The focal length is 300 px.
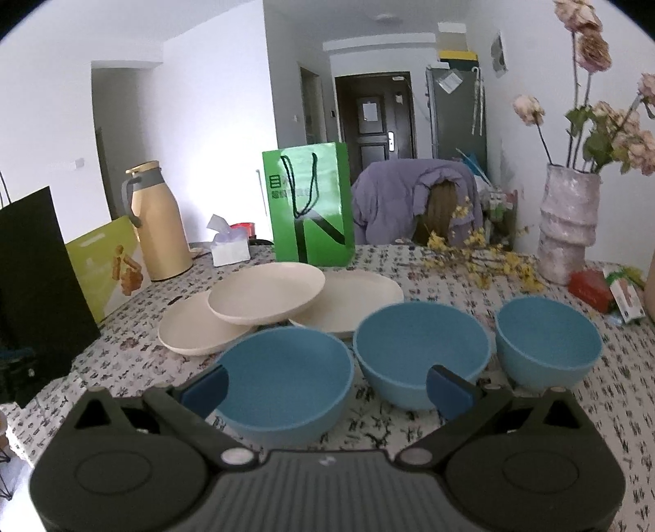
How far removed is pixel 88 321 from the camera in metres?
0.49

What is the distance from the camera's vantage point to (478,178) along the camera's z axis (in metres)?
2.06

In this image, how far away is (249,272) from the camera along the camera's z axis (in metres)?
0.59

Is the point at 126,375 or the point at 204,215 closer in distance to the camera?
the point at 126,375

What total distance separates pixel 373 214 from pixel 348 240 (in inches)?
25.29

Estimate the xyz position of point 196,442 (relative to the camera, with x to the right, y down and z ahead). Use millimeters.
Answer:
(-30, 33, 58)

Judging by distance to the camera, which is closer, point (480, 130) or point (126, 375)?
point (126, 375)

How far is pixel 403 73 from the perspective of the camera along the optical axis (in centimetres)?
382.6

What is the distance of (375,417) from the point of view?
0.32 metres

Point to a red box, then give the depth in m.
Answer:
(590, 287), 0.436 m

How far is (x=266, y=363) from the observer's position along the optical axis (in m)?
0.36

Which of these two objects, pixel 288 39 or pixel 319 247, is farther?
pixel 288 39

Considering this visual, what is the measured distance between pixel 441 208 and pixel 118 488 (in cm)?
131.4

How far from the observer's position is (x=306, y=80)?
3.37 metres

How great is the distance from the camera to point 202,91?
258.0 cm

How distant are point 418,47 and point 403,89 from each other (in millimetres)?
825

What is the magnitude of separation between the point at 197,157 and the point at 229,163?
469 mm

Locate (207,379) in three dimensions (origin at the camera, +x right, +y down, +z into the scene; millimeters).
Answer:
(-47, 33, 110)
